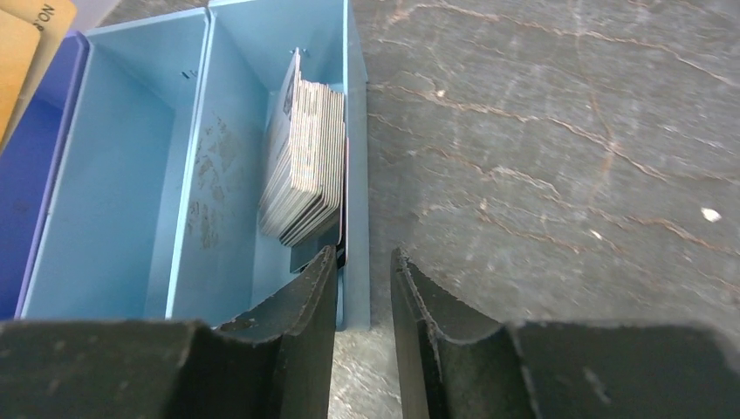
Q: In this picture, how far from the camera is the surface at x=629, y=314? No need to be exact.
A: About 183 mm
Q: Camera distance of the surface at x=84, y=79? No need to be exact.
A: About 205 mm
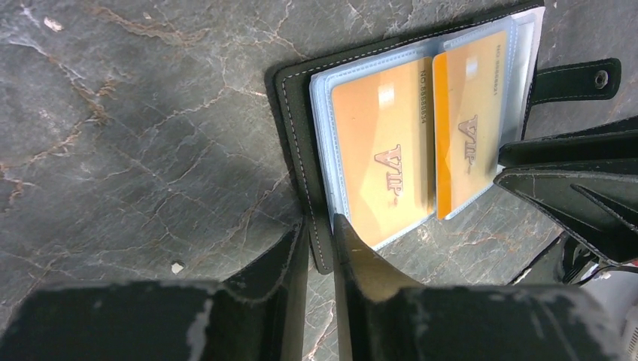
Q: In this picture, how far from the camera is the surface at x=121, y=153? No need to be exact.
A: About 106 mm
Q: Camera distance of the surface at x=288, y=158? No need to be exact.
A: About 137 mm
